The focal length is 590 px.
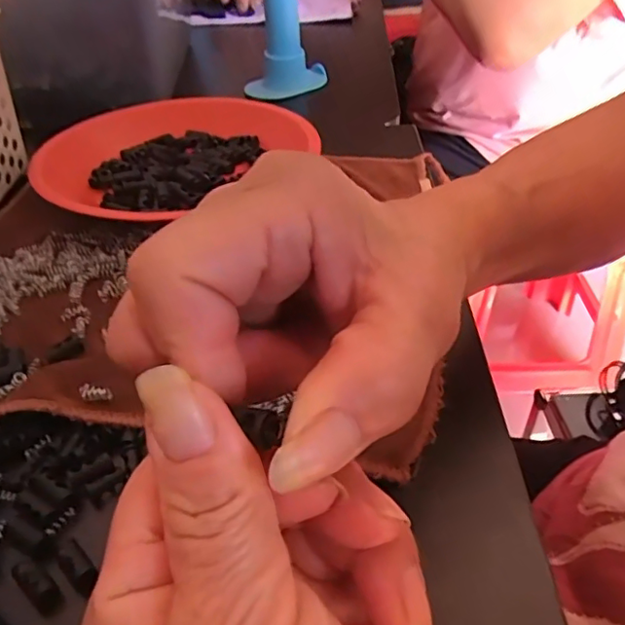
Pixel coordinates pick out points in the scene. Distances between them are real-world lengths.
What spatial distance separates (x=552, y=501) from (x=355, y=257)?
32.0 centimetres

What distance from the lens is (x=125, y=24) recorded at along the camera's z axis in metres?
0.557

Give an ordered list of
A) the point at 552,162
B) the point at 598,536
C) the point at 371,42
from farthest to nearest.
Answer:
the point at 371,42 > the point at 598,536 > the point at 552,162

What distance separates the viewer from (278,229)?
13.7cm

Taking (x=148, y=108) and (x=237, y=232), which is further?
(x=148, y=108)

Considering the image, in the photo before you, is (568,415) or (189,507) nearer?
(189,507)

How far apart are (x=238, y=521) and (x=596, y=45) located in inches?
31.93

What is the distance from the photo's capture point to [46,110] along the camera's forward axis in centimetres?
54.2

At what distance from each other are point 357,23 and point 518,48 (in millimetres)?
253

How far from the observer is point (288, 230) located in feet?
0.452

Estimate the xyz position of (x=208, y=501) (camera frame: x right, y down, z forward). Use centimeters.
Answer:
(-2.2, 4.0, 12.3)

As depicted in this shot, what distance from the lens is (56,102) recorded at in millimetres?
534

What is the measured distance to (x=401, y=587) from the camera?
135 millimetres

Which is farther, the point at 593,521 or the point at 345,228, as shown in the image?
the point at 593,521

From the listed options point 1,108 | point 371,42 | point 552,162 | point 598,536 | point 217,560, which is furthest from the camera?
point 371,42

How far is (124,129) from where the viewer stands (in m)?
0.479

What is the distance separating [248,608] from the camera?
11.3 centimetres

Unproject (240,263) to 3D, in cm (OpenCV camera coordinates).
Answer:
(-1.6, -1.1, 13.4)

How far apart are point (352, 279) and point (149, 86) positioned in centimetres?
59.2

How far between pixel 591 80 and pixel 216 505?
0.809m

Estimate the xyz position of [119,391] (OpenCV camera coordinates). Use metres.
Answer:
(-0.089, 0.036, 0.269)

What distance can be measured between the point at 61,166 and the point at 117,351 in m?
0.344

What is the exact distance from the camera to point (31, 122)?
0.553 m
